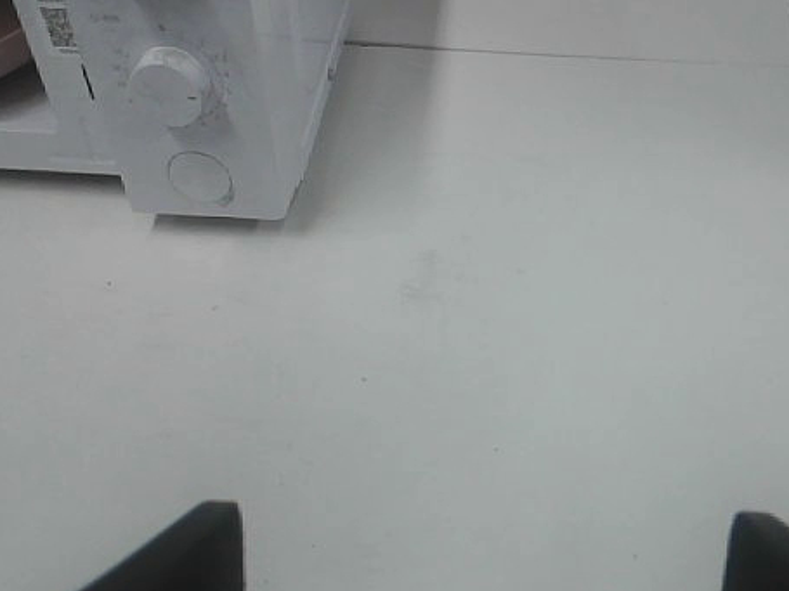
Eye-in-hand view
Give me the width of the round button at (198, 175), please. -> 3.5cm
